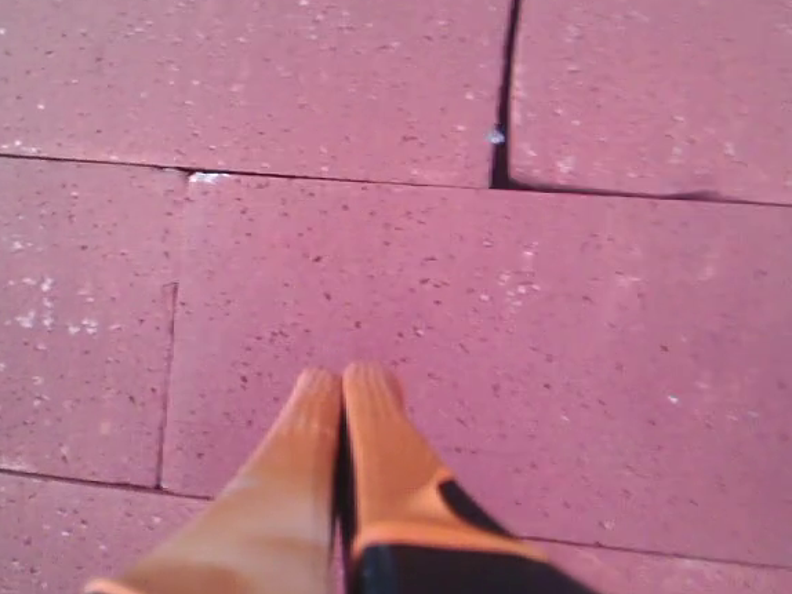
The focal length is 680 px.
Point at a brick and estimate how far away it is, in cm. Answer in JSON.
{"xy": [42, 262], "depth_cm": 25.9}
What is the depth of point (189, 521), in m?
0.249
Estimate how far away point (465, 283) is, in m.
0.235
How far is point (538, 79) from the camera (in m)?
0.231
